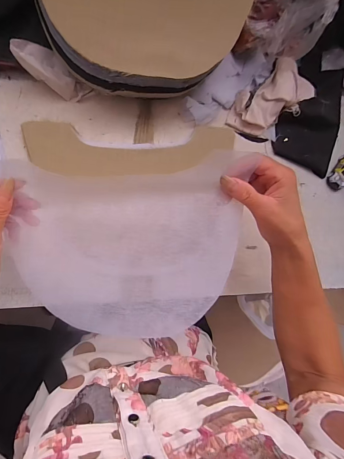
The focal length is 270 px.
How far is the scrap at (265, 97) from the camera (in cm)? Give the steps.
Opposite edges: (225, 125), (298, 73)
Real size ≈ 13.9 cm
Size in pixels = √((298 - 225)² + (125 - 73)²) = 90 px
Depth = focal length × real size / size in pixels = 270 × 13.9 / 90 = 41.7 cm
